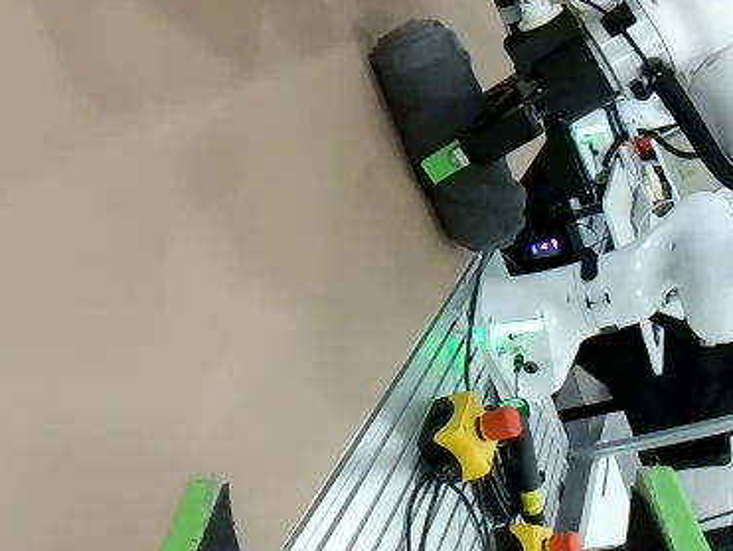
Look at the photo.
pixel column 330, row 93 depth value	52.6 cm
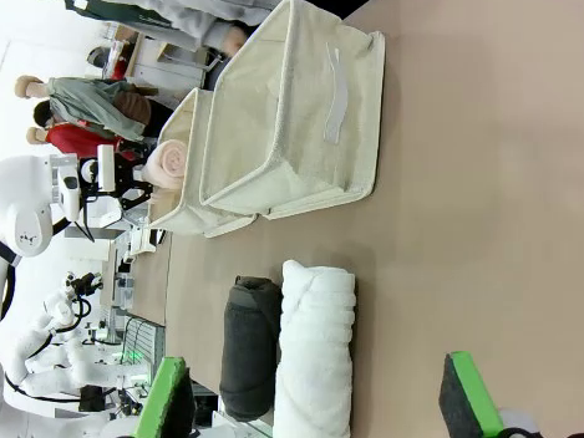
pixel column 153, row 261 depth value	255.8 cm
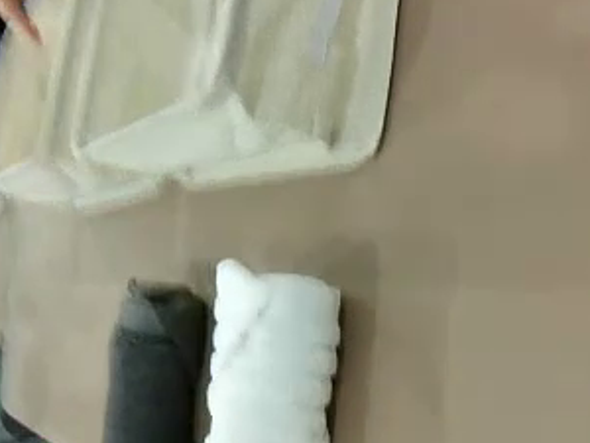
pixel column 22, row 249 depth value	116.7 cm
